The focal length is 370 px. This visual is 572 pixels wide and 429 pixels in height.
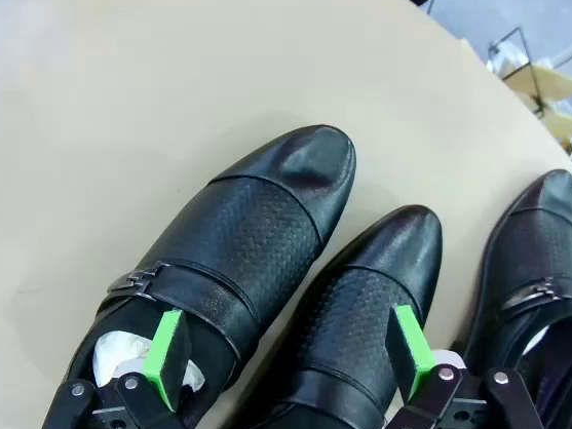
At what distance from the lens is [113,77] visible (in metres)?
0.258

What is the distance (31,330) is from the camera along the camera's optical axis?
0.221 meters

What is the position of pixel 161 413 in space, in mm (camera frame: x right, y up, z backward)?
(-31, -49, -80)

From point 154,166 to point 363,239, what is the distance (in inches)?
6.11

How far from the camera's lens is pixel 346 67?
0.958ft

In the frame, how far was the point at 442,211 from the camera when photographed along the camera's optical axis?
28.8cm

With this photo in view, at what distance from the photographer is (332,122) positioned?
0.925 ft

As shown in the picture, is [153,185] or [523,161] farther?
[523,161]

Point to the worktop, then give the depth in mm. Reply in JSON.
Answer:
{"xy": [107, 112], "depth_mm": 254}

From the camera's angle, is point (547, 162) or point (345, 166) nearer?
point (345, 166)

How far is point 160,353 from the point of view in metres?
0.103

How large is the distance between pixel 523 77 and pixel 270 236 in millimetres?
1371

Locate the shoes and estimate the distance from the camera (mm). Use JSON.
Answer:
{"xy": [253, 235], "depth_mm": 201}

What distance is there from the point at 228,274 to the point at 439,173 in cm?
20.0

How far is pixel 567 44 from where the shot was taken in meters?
1.637

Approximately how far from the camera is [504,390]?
80mm

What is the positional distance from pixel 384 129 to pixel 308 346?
0.589 feet

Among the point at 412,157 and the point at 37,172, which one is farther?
the point at 412,157

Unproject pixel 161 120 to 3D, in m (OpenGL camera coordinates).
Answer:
(-0.092, 0.070, -0.260)
